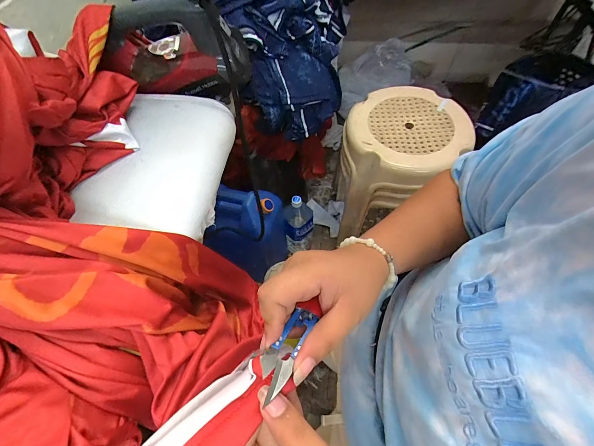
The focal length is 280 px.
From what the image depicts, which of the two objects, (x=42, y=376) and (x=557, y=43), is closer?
(x=42, y=376)

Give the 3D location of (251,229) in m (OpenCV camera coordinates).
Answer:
(-0.122, 0.018, 0.763)

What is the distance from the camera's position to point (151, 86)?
50.3cm

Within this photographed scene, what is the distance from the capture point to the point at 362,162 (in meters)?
0.72

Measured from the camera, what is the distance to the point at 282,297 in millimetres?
201

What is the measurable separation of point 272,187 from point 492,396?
3.824 ft

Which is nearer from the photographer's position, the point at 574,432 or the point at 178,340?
the point at 574,432

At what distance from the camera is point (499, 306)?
0.18 m

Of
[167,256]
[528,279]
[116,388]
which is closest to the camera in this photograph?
[528,279]

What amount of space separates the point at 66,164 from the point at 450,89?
164.5 cm

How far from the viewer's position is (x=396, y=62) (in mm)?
1434

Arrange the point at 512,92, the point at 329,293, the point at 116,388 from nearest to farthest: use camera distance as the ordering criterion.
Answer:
the point at 329,293 → the point at 116,388 → the point at 512,92

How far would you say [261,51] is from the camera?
2.171 ft

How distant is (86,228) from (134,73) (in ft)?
1.17

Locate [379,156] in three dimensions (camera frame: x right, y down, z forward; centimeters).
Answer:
(19.9, -16.1, 68.5)

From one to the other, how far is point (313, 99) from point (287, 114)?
9.0 centimetres

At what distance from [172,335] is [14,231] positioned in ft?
0.53

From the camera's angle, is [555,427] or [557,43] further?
[557,43]

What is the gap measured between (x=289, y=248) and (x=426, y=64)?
1.29m

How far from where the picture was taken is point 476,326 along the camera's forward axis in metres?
0.19

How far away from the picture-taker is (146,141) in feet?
1.29

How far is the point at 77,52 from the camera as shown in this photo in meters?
0.38

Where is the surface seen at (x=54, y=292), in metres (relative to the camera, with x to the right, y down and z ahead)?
(-0.200, 0.057, 0.235)
